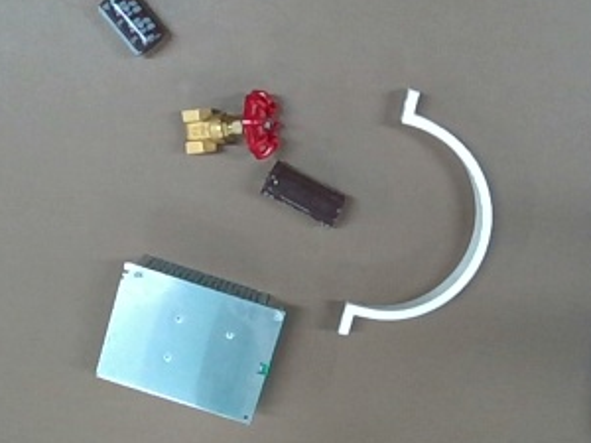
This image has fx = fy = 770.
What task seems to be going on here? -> Assorted hardware parts seem to be laid out to be picked up or sorted.
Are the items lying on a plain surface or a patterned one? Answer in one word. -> Plain
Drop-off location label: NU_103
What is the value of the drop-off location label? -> The drop-off location label is NU_103.
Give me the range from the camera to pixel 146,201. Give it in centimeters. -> 61.7
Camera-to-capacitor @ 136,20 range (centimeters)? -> 57.0
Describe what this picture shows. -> A silver metal box, a brass valve with a red handle, two dark capacitors and a white curved bracket lie spread out on a plain brownish surface.
